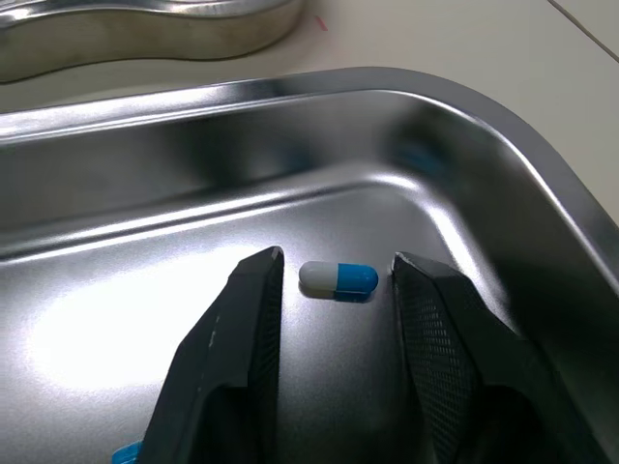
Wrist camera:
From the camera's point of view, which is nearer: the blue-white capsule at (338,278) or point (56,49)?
The blue-white capsule at (338,278).
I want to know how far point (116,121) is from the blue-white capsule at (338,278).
68 mm.
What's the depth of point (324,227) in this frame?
110 mm.
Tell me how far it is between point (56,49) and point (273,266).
107 mm.
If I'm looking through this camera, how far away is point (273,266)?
86 mm.
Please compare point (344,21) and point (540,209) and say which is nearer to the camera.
Point (540,209).
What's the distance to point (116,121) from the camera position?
90 mm.
